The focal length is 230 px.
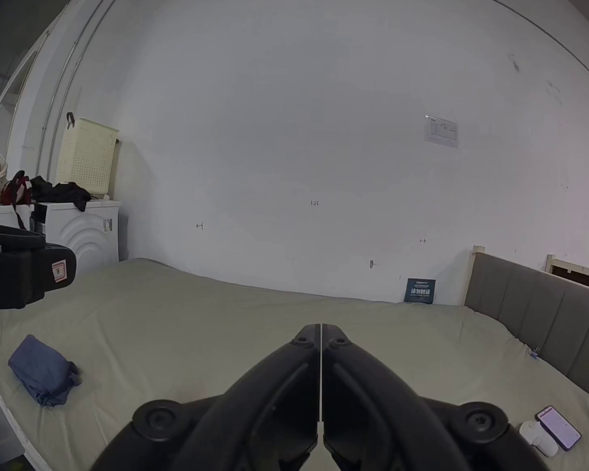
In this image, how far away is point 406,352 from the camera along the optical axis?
0.63 meters

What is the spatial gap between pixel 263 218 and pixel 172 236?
60.6 cm

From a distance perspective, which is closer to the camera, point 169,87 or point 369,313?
point 369,313

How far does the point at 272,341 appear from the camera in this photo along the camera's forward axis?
68.1cm

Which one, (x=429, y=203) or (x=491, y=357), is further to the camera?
(x=429, y=203)

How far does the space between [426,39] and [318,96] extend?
0.88 m

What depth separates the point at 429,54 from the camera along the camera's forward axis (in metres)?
0.96

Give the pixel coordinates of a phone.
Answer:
[557,425]

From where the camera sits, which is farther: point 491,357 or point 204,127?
point 204,127

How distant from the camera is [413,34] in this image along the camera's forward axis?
0.95 m

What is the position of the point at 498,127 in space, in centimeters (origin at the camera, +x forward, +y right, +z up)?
(94.2, 127.1, 68.5)

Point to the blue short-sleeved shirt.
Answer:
(43, 377)

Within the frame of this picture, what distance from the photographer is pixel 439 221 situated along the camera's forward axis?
107.6 cm

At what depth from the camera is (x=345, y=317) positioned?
0.89 m

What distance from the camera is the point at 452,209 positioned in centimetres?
105.7

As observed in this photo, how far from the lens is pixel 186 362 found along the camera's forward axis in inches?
20.12

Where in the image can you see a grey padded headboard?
[564, 328]

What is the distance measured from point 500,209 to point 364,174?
90.5 centimetres

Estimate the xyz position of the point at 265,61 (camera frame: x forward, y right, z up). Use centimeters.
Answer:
(111.4, -20.4, 103.3)

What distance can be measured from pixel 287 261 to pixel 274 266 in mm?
78
